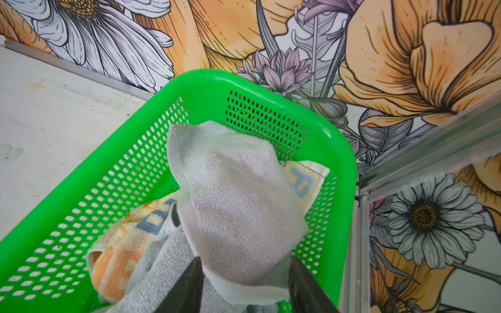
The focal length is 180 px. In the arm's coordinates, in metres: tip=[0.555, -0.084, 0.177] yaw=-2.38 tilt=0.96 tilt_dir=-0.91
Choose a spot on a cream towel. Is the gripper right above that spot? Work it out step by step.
Cream towel: pixel (119, 260)
Spot straight below the gripper: (235, 265)
Error right in the picture ~ -0.108 m
Error up in the picture ~ 0.005 m
Picture right, in the arm's axes = (cos(yaw), sin(yaw)) = (cos(-2.38), sin(-2.38)) = (-0.724, -0.690)
Picture up, in the arm's axes = (-sin(yaw), cos(yaw)) = (0.690, -0.724)
Move = error right * picture right + error up * picture up = -0.108 * (-0.724, -0.690) + 0.005 * (0.690, -0.724) = (0.082, 0.071) m
Goal = tip + move = (0.555, -0.084) + (0.082, 0.071) = (0.637, -0.013) m
Length of the move = sqrt(0.082**2 + 0.071**2) = 0.108 m
Lined up (within 0.02 m)? 0.108 >= 0.02, so no
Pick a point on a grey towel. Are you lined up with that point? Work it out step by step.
Grey towel: pixel (238, 206)
Spot straight below the gripper: (235, 265)
Error right in the picture ~ 0.003 m
Error up in the picture ~ 0.047 m
Picture right, in the arm's axes = (cos(yaw), sin(yaw)) = (cos(-2.38), sin(-2.38)) = (-0.724, -0.690)
Picture up, in the arm's axes = (-sin(yaw), cos(yaw)) = (0.690, -0.724)
Move = error right * picture right + error up * picture up = 0.003 * (-0.724, -0.690) + 0.047 * (0.690, -0.724) = (0.030, -0.036) m
Goal = tip + move = (0.555, -0.084) + (0.030, -0.036) = (0.585, -0.120) m
Length of the move = sqrt(0.030**2 + (-0.036)**2) = 0.047 m
Lined up (within 0.02 m)? 0.047 >= 0.02, so no
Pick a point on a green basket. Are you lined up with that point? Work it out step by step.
Green basket: pixel (346, 173)
Spot straight below the gripper: (235, 265)
Error right in the picture ~ 0.136 m
Error up in the picture ~ 0.091 m
Picture right, in the arm's axes = (cos(yaw), sin(yaw)) = (cos(-2.38), sin(-2.38)) = (-0.724, -0.690)
Picture up, in the arm's axes = (-sin(yaw), cos(yaw)) = (0.690, -0.724)
Move = error right * picture right + error up * picture up = 0.136 * (-0.724, -0.690) + 0.091 * (0.690, -0.724) = (-0.036, -0.160) m
Goal = tip + move = (0.555, -0.084) + (-0.036, -0.160) = (0.519, -0.244) m
Length of the move = sqrt((-0.036)**2 + (-0.160)**2) = 0.164 m
Lined up (within 0.02 m)? 0.164 >= 0.02, so no
